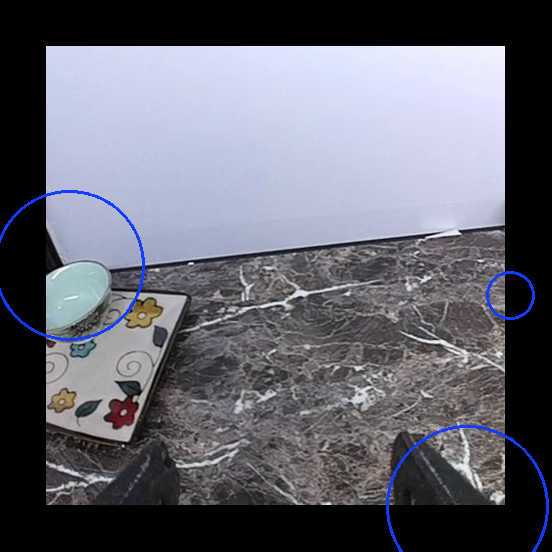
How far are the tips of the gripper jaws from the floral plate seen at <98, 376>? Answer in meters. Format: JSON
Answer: {"value_m": 0.349}
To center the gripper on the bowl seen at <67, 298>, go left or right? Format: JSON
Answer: {"value": "left"}
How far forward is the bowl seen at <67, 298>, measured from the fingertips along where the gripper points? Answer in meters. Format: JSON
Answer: {"value_m": 0.290}
